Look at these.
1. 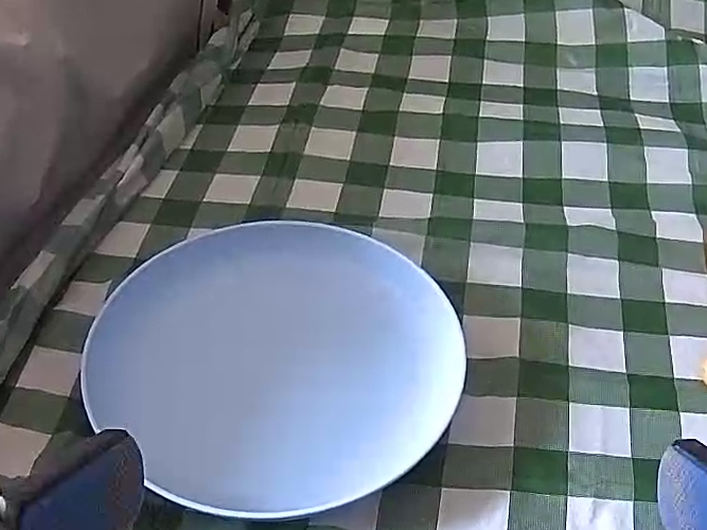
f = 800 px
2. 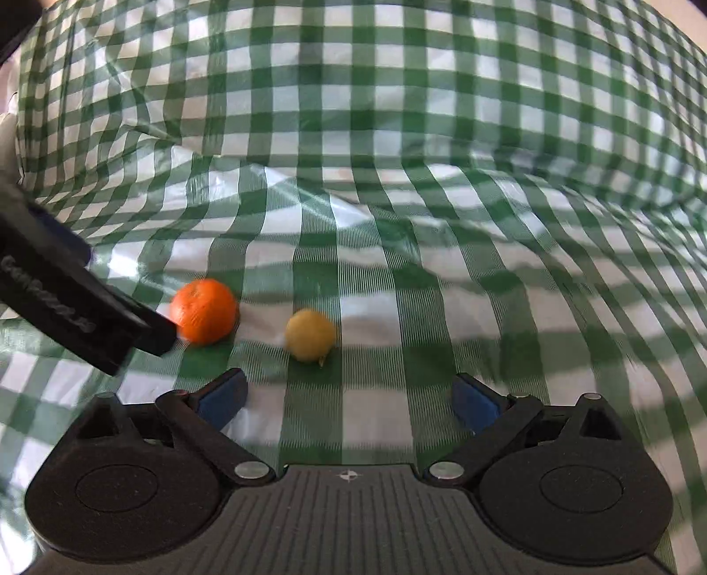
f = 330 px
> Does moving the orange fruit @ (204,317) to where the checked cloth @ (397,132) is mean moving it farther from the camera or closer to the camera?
farther
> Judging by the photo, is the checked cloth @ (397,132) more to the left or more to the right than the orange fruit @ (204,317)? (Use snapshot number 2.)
right
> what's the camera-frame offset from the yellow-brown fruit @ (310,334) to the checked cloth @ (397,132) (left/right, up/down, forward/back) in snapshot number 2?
right: 7.3 centimeters, up: 20.9 centimeters, forward: 19.0 centimeters
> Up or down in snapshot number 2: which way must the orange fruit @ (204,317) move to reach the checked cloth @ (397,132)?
up
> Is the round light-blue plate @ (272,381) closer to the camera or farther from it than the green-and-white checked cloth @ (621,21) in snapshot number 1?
closer
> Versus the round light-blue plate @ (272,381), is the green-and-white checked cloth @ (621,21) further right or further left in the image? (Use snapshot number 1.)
right
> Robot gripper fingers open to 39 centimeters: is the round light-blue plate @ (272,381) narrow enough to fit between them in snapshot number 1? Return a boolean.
true
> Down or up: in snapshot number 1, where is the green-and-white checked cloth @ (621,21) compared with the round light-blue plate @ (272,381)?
up
